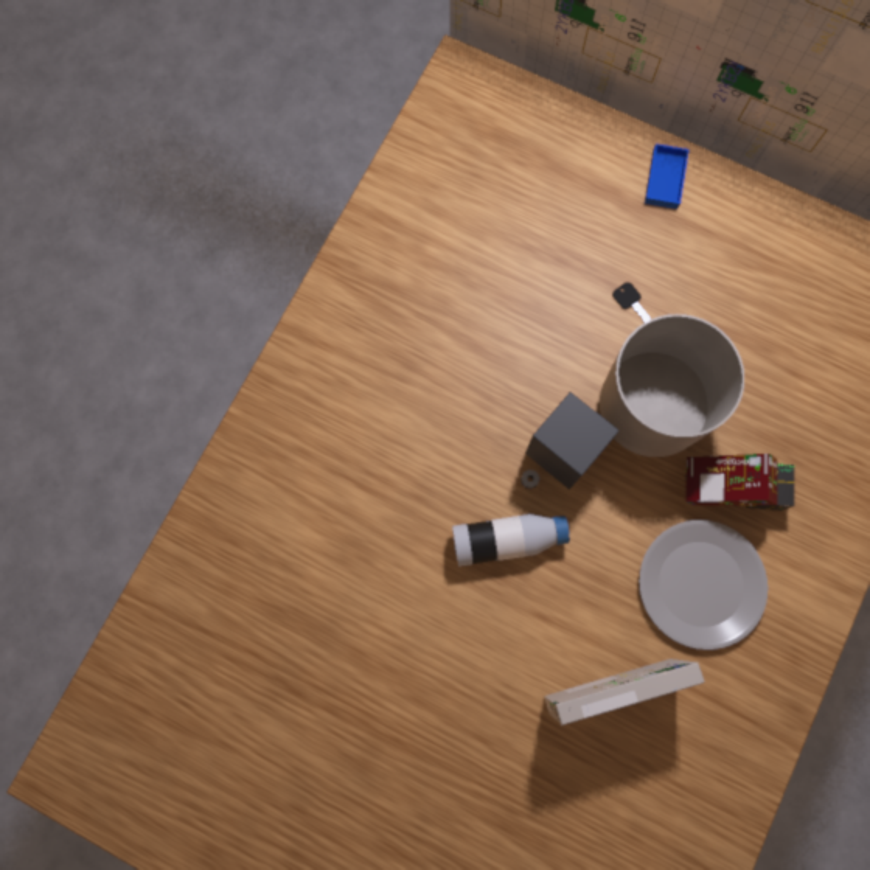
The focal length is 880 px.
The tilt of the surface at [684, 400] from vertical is 90 degrees.
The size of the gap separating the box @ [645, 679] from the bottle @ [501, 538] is 0.14 metres.
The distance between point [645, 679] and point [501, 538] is 0.20 metres.
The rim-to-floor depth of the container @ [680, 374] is 0.11 metres.
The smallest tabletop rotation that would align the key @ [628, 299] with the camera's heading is 31 degrees.
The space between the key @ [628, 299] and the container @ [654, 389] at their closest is 0.04 metres.
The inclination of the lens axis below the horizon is 78 degrees.
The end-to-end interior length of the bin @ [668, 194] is 0.07 metres.
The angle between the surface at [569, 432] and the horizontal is 0 degrees.
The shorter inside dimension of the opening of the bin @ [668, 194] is 0.04 metres.
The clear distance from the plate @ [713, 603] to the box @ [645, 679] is 0.02 metres.
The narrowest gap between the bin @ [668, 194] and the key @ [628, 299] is 0.10 metres.
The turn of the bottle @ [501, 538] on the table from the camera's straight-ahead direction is 86 degrees.
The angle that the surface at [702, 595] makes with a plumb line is 90 degrees.
